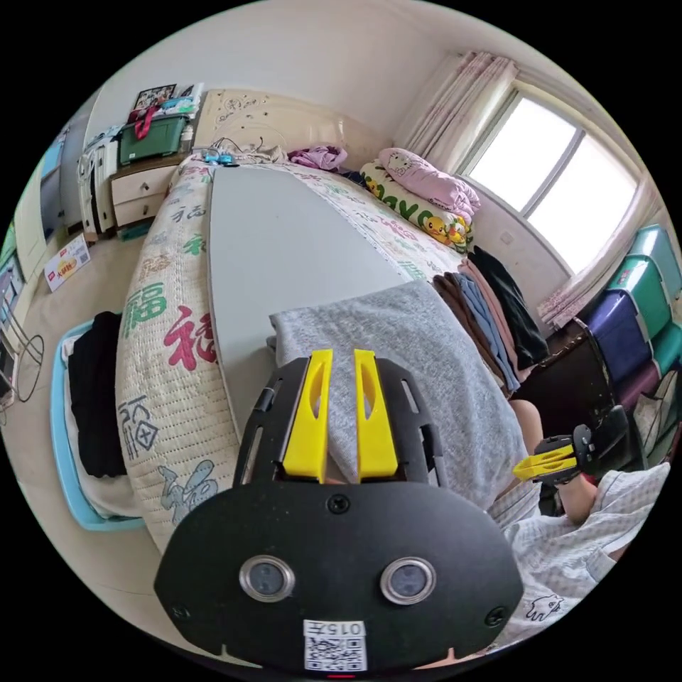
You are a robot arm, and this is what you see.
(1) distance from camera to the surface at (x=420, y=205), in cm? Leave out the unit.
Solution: 103.1
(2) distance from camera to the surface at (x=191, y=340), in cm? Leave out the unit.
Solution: 21.3
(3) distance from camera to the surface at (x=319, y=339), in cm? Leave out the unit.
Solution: 21.5
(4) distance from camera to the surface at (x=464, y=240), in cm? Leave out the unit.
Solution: 119.6
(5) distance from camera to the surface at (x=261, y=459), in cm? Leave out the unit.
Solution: 6.1
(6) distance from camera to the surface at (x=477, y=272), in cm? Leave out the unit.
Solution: 47.9
